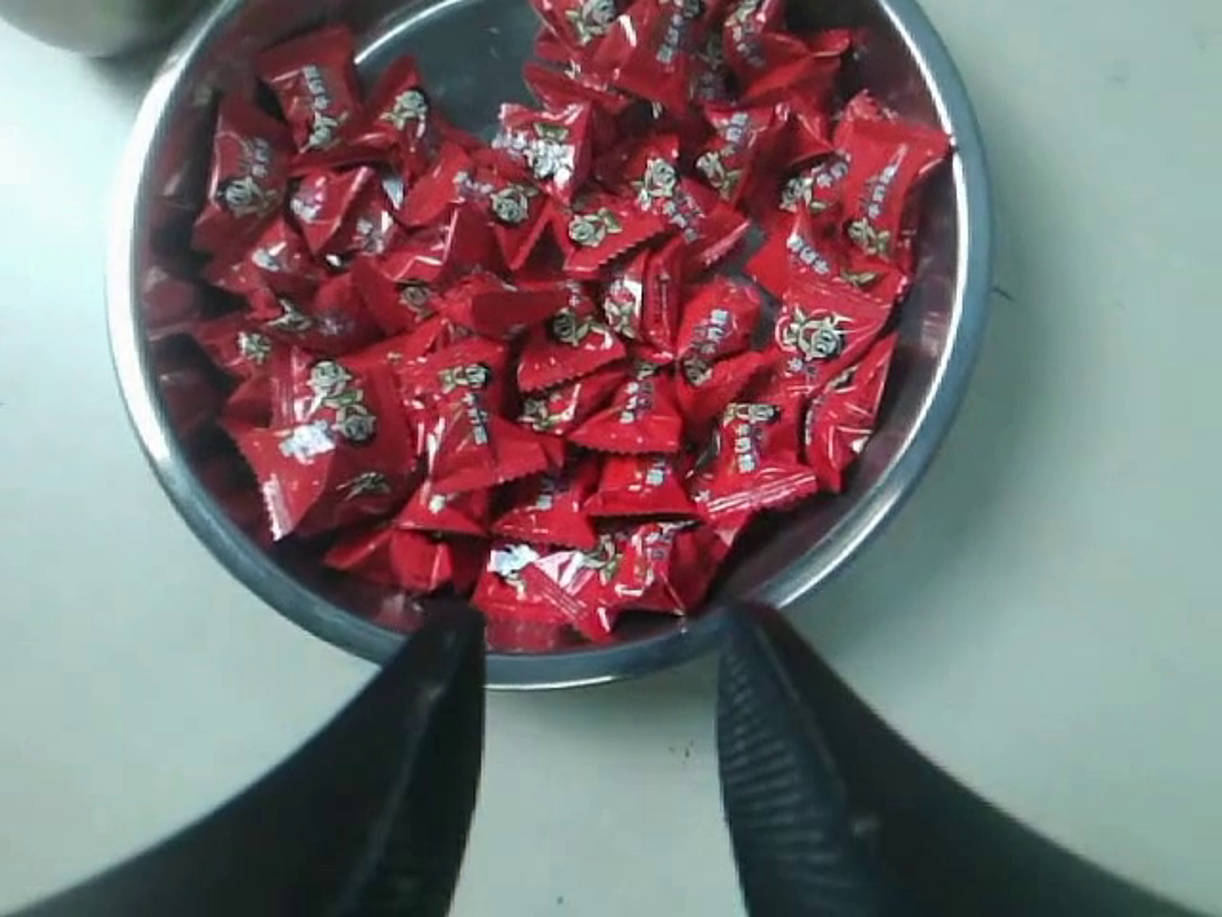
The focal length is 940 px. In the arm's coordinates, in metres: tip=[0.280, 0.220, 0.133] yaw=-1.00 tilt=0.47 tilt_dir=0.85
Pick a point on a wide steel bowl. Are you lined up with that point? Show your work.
Wide steel bowl: pixel (953, 287)
Where the gripper would land: (659, 592)
Offset right in the image ≈ 0.073 m
Offset up in the image ≈ 0.078 m
Image right, in the arm's axes = (cos(yaw), sin(yaw)) = (cos(-1.00), sin(-1.00)) = (0.540, -0.841)
Image up, in the arm's axes = (-sin(yaw), cos(yaw)) = (0.841, 0.540)
Move = offset right * image right + offset up * image up = 0.073 * (0.540, -0.841) + 0.078 * (0.841, 0.540) = (0.105, -0.019) m
New position = tip + move = (0.280, 0.220) + (0.105, -0.019) = (0.385, 0.201) m
Distance to move = sqrt(0.105^2 + (-0.019)^2) = 0.107 m
Lined up (within 0.02 m)? 0.107 >= 0.02, so no
